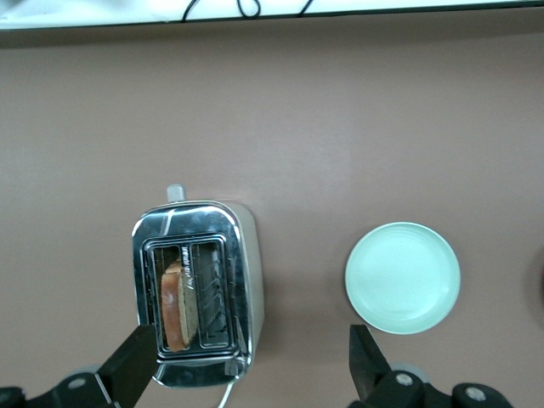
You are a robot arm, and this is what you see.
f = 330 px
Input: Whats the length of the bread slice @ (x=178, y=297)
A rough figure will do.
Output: around 11 cm
